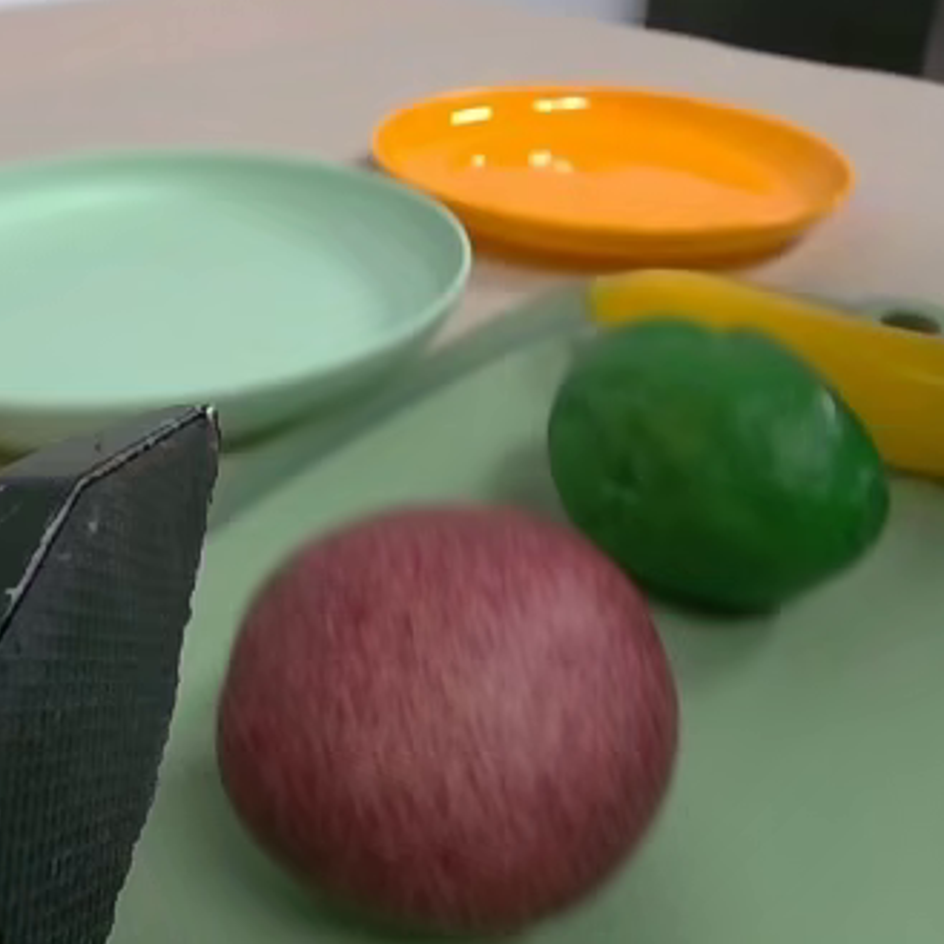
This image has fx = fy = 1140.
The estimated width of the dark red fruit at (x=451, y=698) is 61mm.
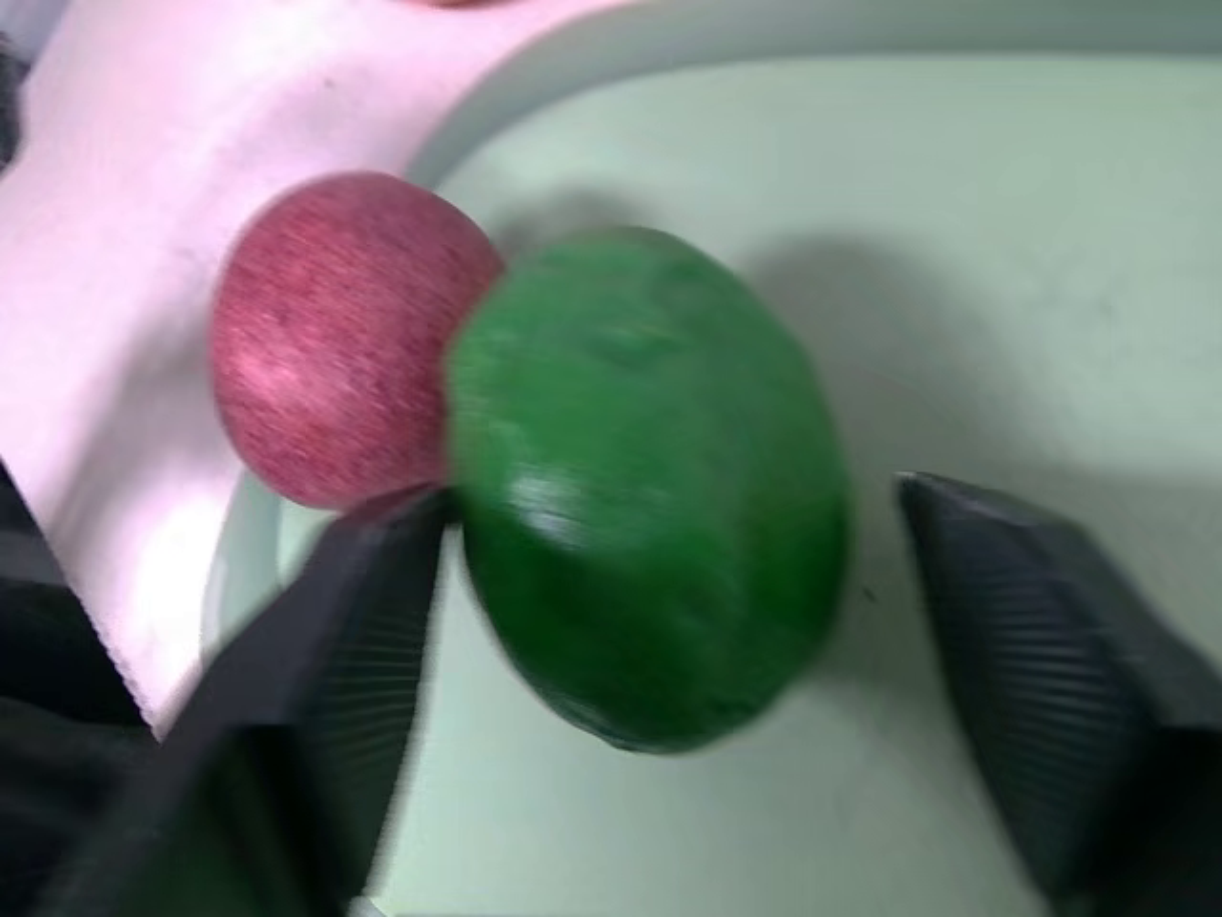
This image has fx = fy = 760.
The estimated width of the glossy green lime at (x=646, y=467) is 45mm.
